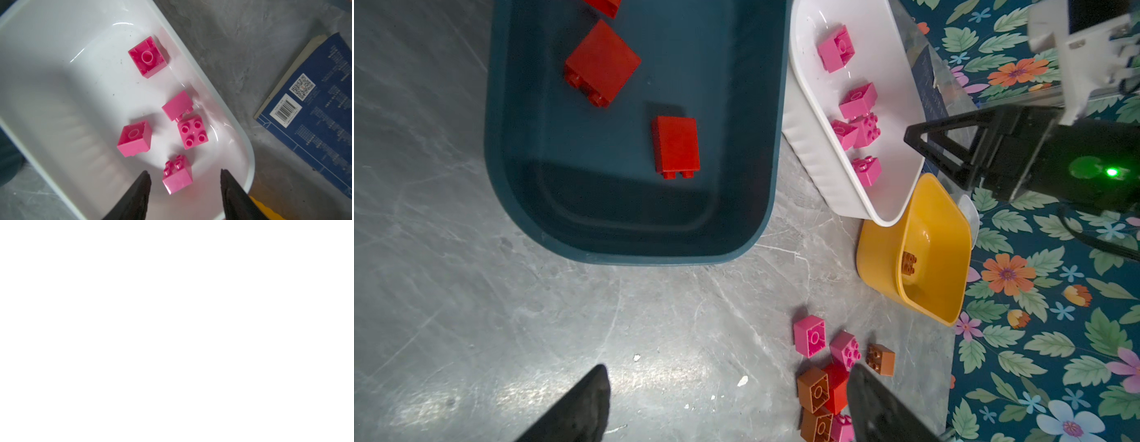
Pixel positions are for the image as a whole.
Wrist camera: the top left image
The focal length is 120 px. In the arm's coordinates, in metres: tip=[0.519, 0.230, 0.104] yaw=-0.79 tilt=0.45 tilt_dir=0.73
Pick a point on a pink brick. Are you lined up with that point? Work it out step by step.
Pink brick: pixel (177, 176)
Spot straight below the gripper: (182, 145)
Error right in the picture ≈ -0.008 m
Error up in the picture ≈ -0.028 m
Picture right, in the arm's axes = (cos(yaw), sin(yaw)) = (cos(-0.79), sin(-0.79)) = (0.704, -0.710)
Picture up, in the arm's axes = (-sin(yaw), cos(yaw)) = (0.710, 0.704)
Move = error right · picture right + error up · picture up = -0.008 · (0.704, -0.710) + (-0.028) · (0.710, 0.704) = (-0.026, -0.014) m
Target = tip + move = (0.519, 0.230) + (-0.026, -0.014) = (0.493, 0.216) m
Distance to move = √((-0.026)² + (-0.014)²) = 0.030 m
Lined up (within 0.02 m)? 0.030 ≥ 0.02, so no
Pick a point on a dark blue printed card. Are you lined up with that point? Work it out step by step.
Dark blue printed card: pixel (314, 118)
Spot straight below the gripper: (182, 145)
Error right in the picture ≈ 0.180 m
Error up in the picture ≈ 0.037 m
Picture right, in the arm's axes = (cos(yaw), sin(yaw)) = (cos(-0.79), sin(-0.79)) = (0.704, -0.710)
Picture up, in the arm's axes = (-sin(yaw), cos(yaw)) = (0.710, 0.704)
Move = error right · picture right + error up · picture up = 0.180 · (0.704, -0.710) + 0.037 · (0.710, 0.704) = (0.153, -0.102) m
Target = tip + move = (0.519, 0.230) + (0.153, -0.102) = (0.672, 0.128) m
Distance to move = √(0.153² + (-0.102)²) = 0.184 m
Lined up (within 0.02 m)? 0.184 ≥ 0.02, so no
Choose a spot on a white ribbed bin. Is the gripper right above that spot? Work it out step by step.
White ribbed bin: pixel (76, 95)
Spot straight below the gripper: (182, 145)
Error right in the picture ≈ -0.141 m
Error up in the picture ≈ 0.064 m
Picture right, in the arm's axes = (cos(yaw), sin(yaw)) = (cos(-0.79), sin(-0.79)) = (0.704, -0.710)
Picture up, in the arm's axes = (-sin(yaw), cos(yaw)) = (0.710, 0.704)
Move = error right · picture right + error up · picture up = -0.141 · (0.704, -0.710) + 0.064 · (0.710, 0.704) = (-0.054, 0.145) m
Target = tip + move = (0.519, 0.230) + (-0.054, 0.145) = (0.465, 0.375) m
Distance to move = √((-0.054)² + 0.145²) = 0.155 m
Lined up (within 0.02 m)? 0.155 ≥ 0.02, so no
